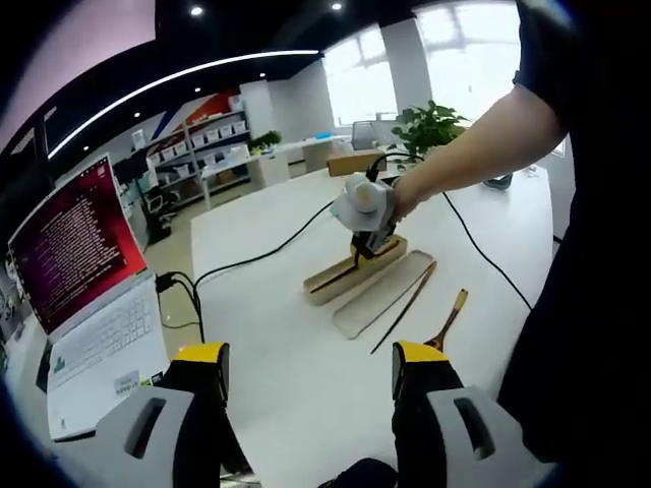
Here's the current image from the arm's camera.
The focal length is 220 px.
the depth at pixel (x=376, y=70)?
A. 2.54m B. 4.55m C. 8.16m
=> A
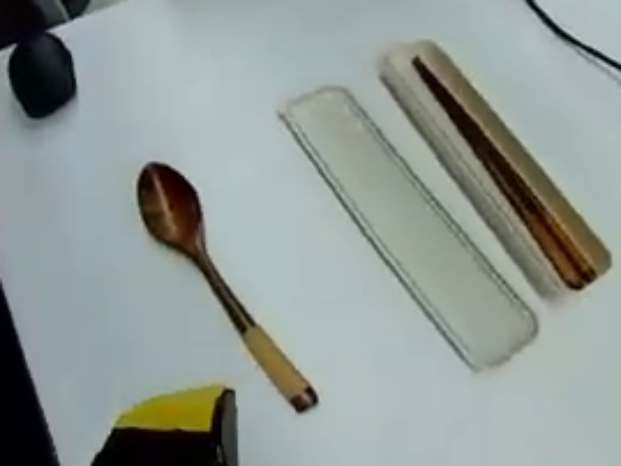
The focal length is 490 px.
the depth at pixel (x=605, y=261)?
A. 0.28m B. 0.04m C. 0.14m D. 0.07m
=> A
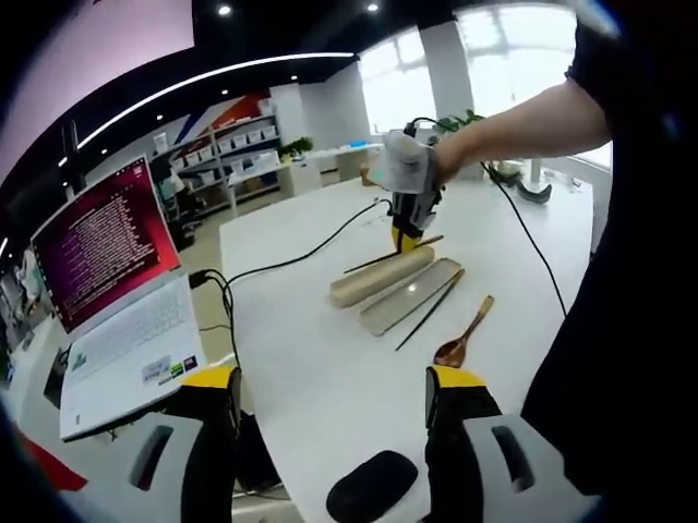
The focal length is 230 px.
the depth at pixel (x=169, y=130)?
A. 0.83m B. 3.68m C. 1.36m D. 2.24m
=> B
